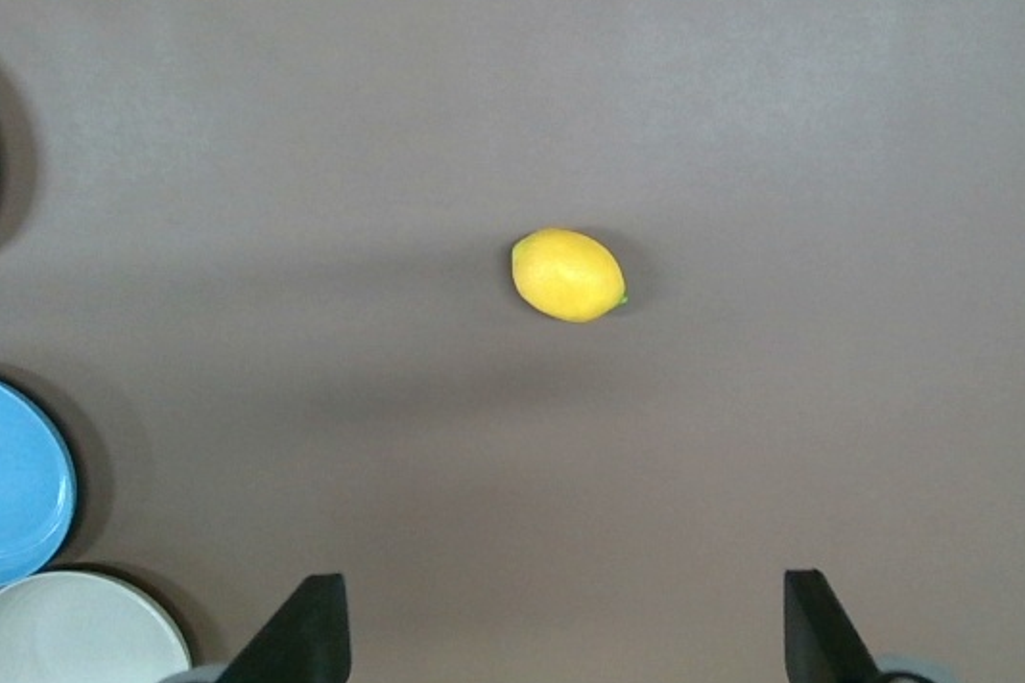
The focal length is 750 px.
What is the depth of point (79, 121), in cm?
56.5
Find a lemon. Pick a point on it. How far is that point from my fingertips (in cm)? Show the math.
Where the fingertips would meet: at (568, 582), depth ≈ 16.4 cm
Lemon: at (567, 273), depth ≈ 52.8 cm
Forward = object depth - fingertip depth = 52.8 - 16.4 = 36.4 cm
Right of the fingertips ≈ -2.5 cm
Down from the fingertips ≈ -8.7 cm
Total distance = √(forward² + right² + down²) = √(36.4² + (-2.5)² + (-8.7)²) = 37.5 cm
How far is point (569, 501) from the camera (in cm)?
62.2
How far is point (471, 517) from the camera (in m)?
0.627
